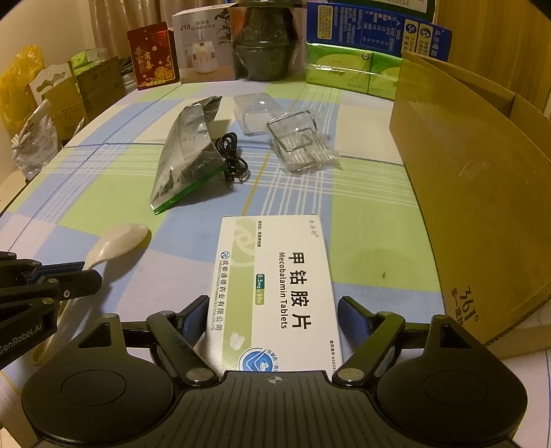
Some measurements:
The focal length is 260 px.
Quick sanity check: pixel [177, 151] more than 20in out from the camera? no
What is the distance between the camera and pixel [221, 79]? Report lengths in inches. 19.2
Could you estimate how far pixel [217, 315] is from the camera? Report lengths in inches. 4.8
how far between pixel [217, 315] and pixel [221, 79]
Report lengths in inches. 21.4
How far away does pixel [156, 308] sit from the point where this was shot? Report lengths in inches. 6.4
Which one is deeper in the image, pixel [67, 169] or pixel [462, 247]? pixel [67, 169]
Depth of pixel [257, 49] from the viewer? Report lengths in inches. 15.9
